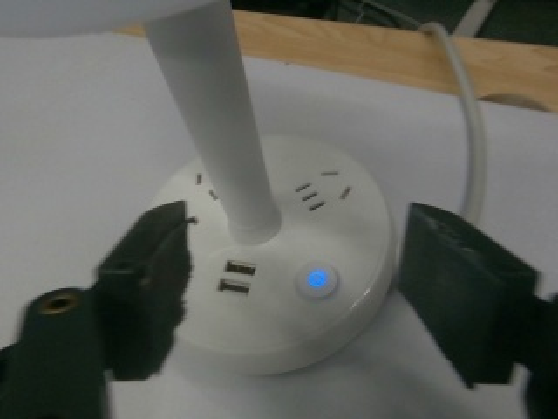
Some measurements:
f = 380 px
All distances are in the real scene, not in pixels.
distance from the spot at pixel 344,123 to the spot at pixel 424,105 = 2.0 in.
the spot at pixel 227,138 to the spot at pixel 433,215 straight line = 2.5 in.
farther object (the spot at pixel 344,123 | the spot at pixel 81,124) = The spot at pixel 81,124.
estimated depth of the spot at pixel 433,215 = 3.6 in.
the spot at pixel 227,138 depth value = 4.7 in.
